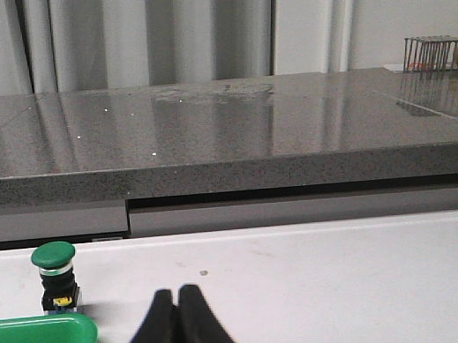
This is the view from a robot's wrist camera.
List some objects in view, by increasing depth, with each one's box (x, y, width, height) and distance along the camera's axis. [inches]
black bottle with green cap: [31, 242, 48, 72]; 14.9 in
black wire rack: [403, 35, 55, 38]; 41.8 in

